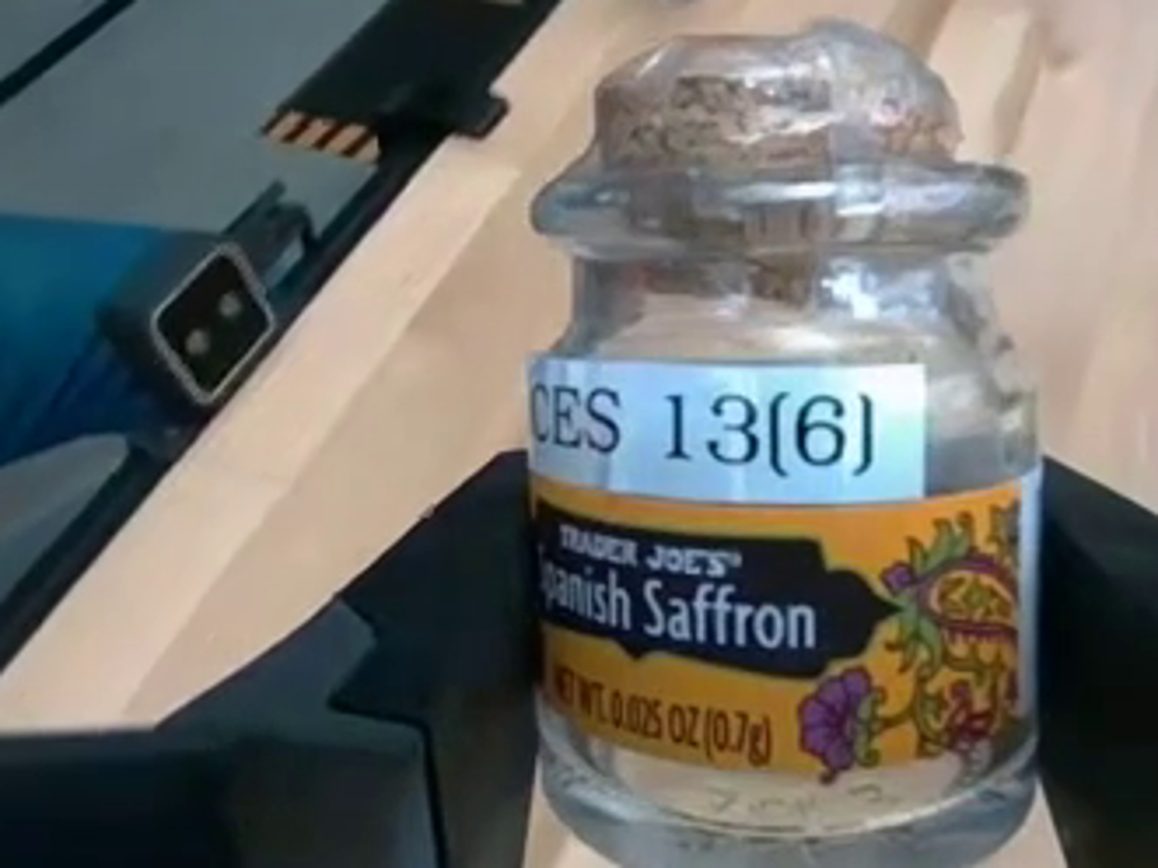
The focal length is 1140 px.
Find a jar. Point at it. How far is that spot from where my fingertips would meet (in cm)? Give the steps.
Where the fingertips would meet: at (770, 504), depth ≈ 10.9 cm
Jar: at (778, 393), depth ≈ 7.8 cm
Ahead = object depth - fingertip depth = 7.8 - 10.9 = -3.1 cm
Right of the fingertips ≈ -0.2 cm
Down from the fingertips ≈ -1.3 cm
Distance = √(ahead² + right² + down²) = √((-3.1)² + (-0.2)² + (-1.3)²) = 3.4 cm
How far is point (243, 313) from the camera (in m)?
0.40
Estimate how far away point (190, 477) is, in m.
0.38
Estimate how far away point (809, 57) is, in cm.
8.5
